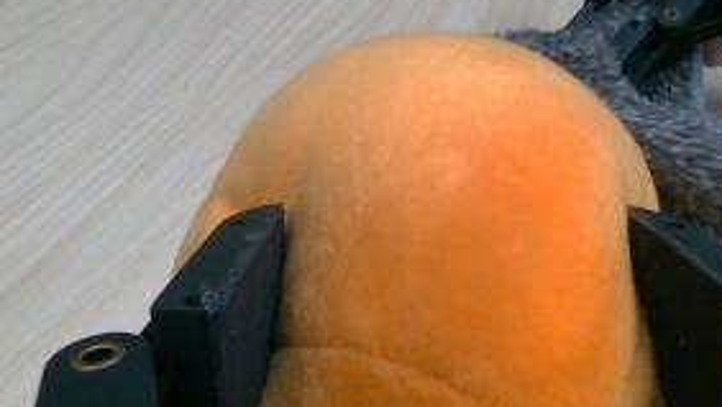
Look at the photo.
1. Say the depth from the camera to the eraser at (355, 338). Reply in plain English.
This photo doesn't show any eraser.
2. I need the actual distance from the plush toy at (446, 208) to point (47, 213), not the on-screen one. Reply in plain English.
The 3D distance between the plush toy at (446, 208) and point (47, 213) comes to 0.193 m.
